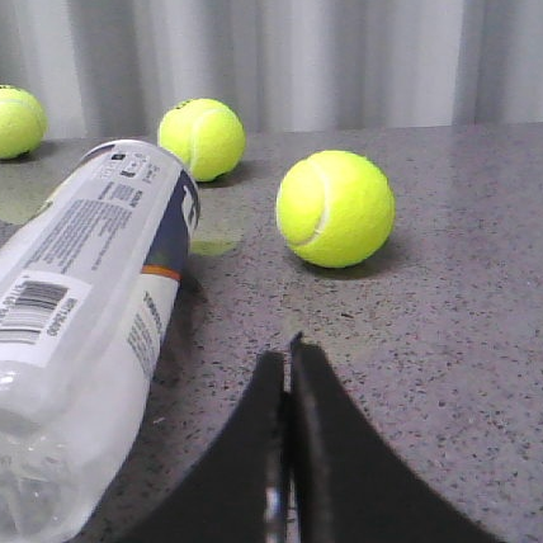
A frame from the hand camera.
> The can, relative to the gripper: left side or right side?
a) left
b) right
a
> How far are the tips of the gripper jaws from the ball?
a) 0.111m
b) 0.217m
b
> What's the camera depth reading for the can?
a) 0.095m
b) 0.187m
b
